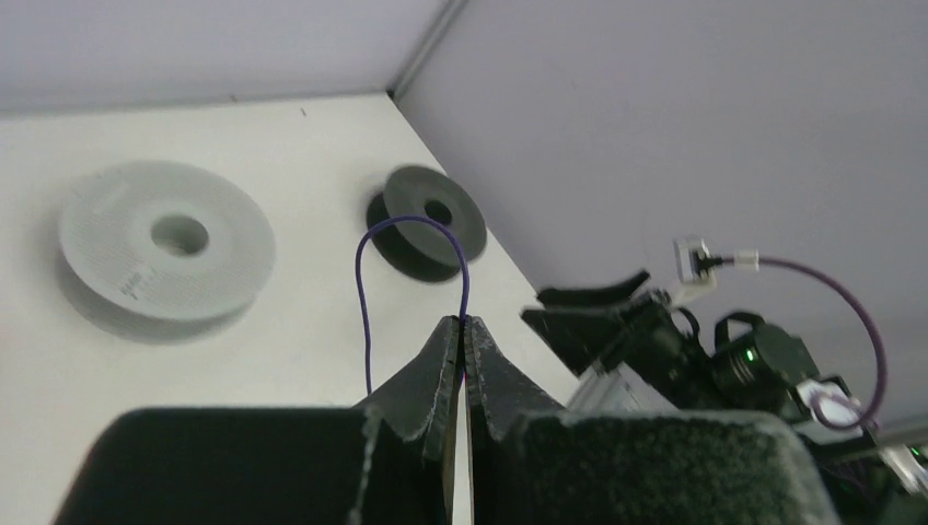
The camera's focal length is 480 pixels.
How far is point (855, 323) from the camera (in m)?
0.70
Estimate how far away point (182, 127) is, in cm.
65.6
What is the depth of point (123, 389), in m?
0.46
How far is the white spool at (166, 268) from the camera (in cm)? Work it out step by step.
Physical size ~ 20.1 cm
Edges: (166, 162), (166, 341)
Size in pixels = 341 - 162 = 179 px
Depth = focal length * physical size / size in pixels = 480 * 20.1 / 179 = 53.9 cm
